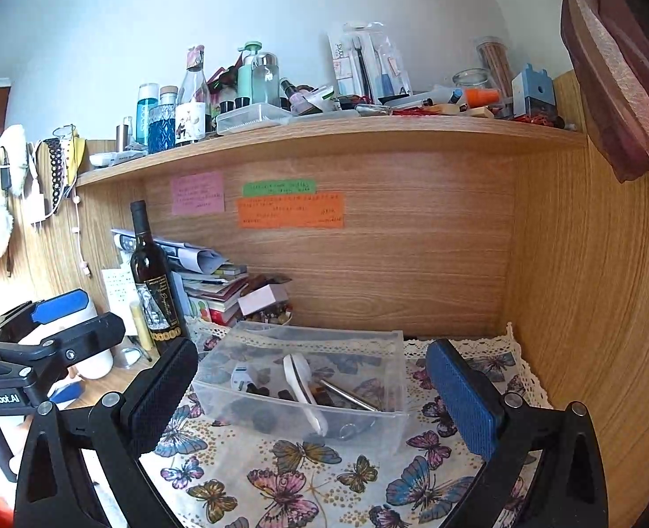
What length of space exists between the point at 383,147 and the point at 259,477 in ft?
1.455

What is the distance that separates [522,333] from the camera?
342 millimetres

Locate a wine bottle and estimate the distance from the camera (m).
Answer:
(154,282), 0.379 m

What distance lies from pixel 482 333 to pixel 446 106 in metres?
0.437

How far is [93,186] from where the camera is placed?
382mm

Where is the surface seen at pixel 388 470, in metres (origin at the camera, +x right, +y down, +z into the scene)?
(0.072, 0.220, 0.227)

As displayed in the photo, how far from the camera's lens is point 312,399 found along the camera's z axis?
304mm

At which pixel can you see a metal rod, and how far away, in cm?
[346, 395], 33.5 cm

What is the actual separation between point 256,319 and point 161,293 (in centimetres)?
17.7

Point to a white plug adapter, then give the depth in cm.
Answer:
[242,376], 34.3 cm

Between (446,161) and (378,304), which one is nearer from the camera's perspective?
(446,161)

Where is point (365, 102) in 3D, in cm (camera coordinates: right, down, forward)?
(4.5, -16.7, 24.7)

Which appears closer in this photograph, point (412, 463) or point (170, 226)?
point (412, 463)

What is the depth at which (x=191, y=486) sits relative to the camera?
0.194 metres

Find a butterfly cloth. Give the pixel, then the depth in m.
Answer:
(292,494), 0.202 m

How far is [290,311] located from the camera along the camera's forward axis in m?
0.500

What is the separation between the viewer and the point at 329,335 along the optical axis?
39.8 centimetres

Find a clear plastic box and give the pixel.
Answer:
(357,433)

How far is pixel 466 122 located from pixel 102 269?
2.093 feet

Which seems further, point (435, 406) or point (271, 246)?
point (271, 246)

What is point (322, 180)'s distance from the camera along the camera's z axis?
1.509 feet

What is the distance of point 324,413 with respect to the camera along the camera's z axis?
0.246 metres
